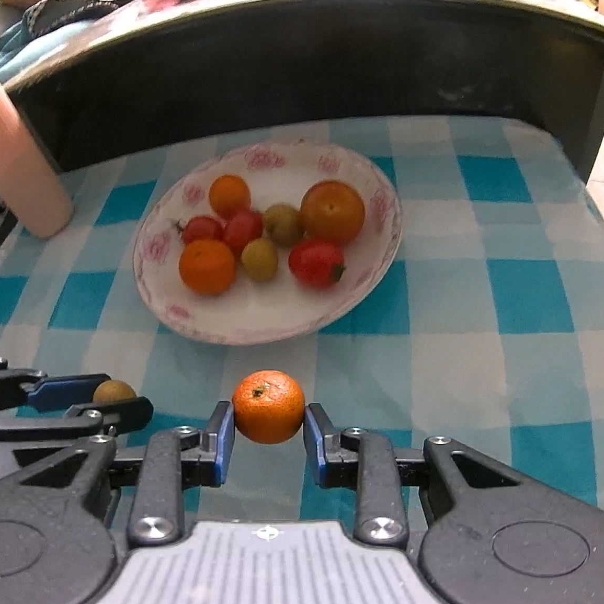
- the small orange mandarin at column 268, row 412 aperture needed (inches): 1.0
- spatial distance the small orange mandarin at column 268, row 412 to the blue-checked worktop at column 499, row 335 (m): 0.156
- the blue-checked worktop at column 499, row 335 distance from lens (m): 0.203
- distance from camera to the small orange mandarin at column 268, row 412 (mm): 135
